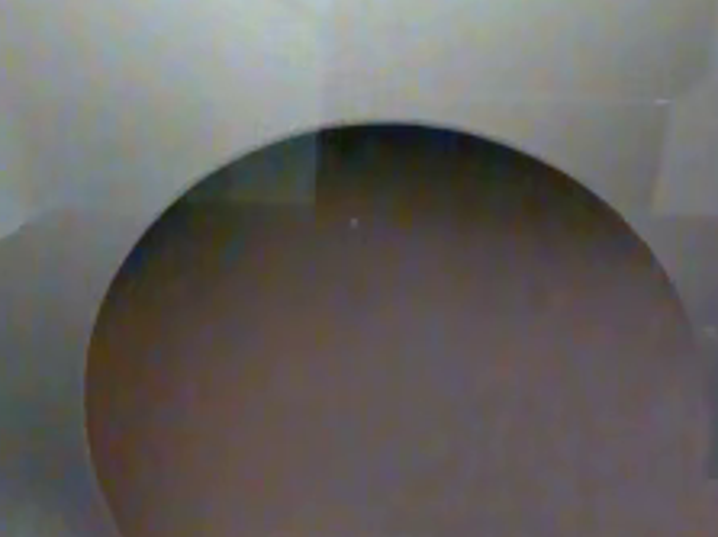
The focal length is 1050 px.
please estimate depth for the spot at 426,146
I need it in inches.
About 2.8 inches
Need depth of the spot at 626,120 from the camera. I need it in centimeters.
About 6.9 centimeters
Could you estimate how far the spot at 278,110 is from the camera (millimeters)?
About 71 millimeters
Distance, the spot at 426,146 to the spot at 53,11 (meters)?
About 0.026 meters
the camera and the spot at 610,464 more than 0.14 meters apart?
Nope
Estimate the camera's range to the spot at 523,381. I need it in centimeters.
About 7.6 centimeters
